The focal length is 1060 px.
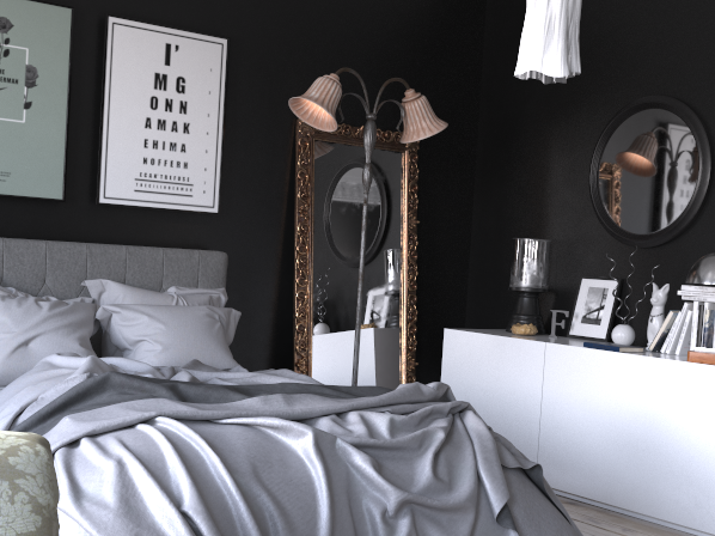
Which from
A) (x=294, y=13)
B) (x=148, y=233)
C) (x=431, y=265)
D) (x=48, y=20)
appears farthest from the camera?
(x=431, y=265)

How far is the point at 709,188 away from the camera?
6.10 m

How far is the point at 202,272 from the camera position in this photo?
6331 mm

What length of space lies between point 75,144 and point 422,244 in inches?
102

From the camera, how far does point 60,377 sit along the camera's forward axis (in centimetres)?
446

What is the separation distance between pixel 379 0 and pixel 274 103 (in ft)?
3.63

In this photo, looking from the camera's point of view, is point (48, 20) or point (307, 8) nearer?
point (48, 20)

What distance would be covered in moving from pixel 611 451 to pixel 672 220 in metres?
1.46

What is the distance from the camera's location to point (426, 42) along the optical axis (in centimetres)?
745

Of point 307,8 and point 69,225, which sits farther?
point 307,8

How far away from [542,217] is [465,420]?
3.09 m

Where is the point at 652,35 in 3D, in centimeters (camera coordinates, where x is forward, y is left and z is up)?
(652, -180, 142)

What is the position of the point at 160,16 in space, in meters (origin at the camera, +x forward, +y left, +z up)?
(6.29, 1.15, 1.47)

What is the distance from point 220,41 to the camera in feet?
21.2

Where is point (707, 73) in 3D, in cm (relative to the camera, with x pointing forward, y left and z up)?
(617, -203, 113)

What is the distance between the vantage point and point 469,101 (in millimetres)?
7708

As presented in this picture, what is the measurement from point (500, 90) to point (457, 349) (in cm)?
198

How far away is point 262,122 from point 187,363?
2.08 meters

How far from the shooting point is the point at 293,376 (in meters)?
5.39

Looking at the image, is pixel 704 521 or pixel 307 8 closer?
pixel 704 521

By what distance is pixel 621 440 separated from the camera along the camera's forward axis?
5.72 m

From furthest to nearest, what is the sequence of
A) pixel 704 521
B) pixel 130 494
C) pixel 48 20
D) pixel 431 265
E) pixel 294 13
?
pixel 431 265, pixel 294 13, pixel 48 20, pixel 704 521, pixel 130 494

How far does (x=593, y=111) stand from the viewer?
270 inches
